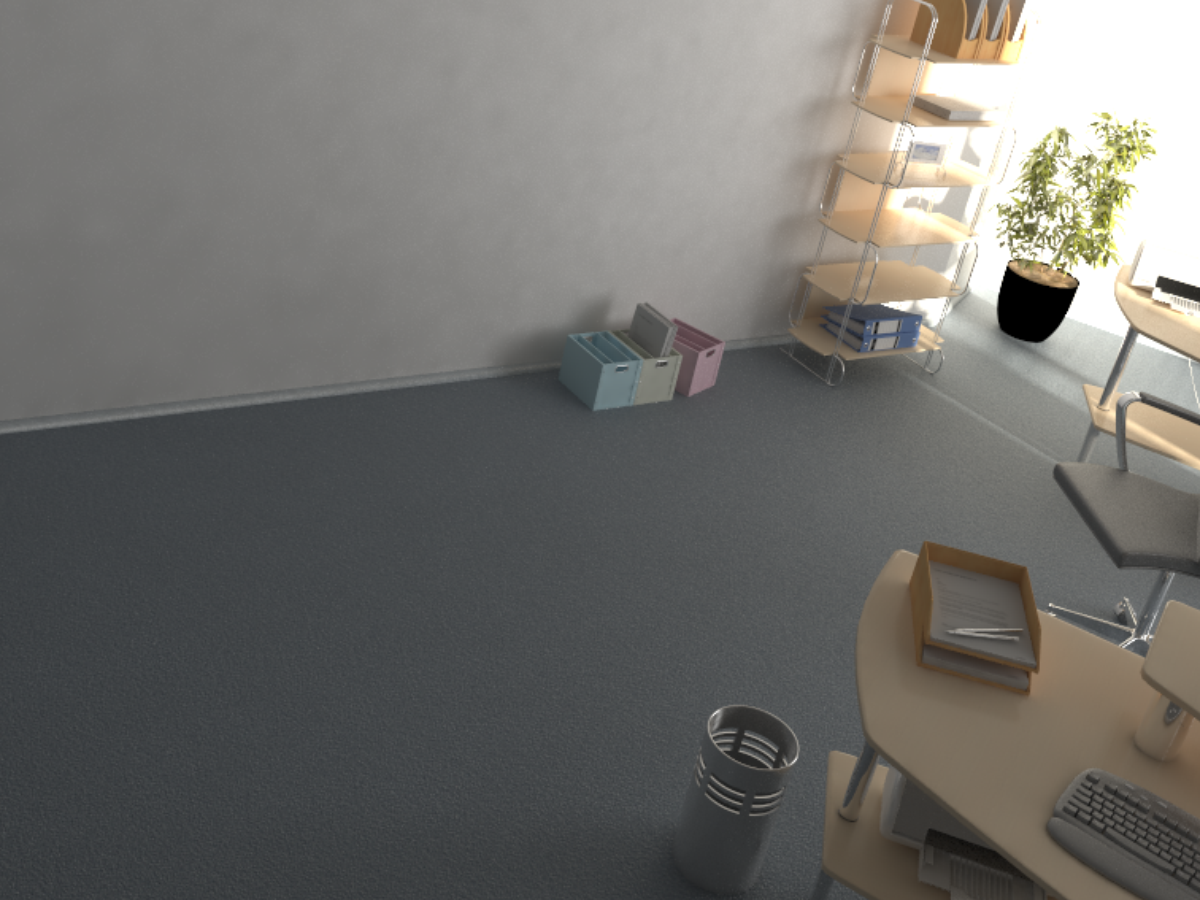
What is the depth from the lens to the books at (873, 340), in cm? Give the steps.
Edge pixels: (822, 327), (919, 331)
Physical span across the line of sight ~ 41.0 cm
Apparent span = sqrt((919 - 822)**2 + (331 - 327)**2) = 97 px
Focal length ~ 1410 px
Distance = focal length * physical span / apparent span = 1410 * 41.0 / 97 = 596.0 cm
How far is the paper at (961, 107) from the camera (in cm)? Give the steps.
Edge pixels: (913, 100), (999, 118)
Physical span across the line of sight ~ 34.6 cm
Apparent span = sqrt((999 - 913)**2 + (118 - 100)**2) = 88 px
Distance = focal length * physical span / apparent span = 1410 * 34.6 / 88 = 554.4 cm
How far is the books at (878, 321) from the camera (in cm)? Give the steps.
Edge pixels: (823, 320), (922, 320)
Physical span across the line of sight ~ 41.6 cm
Apparent span = 922 - 823 = 99 px
Distance = focal length * physical span / apparent span = 1410 * 41.6 / 99 = 592.5 cm
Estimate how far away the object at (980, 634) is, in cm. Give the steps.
Edge pixels: (946, 632), (1022, 632)
Physical span across the line of sight ~ 15.5 cm
Apparent span = 1022 - 946 = 76 px
Distance = focal length * physical span / apparent span = 1410 * 15.5 / 76 = 287.6 cm
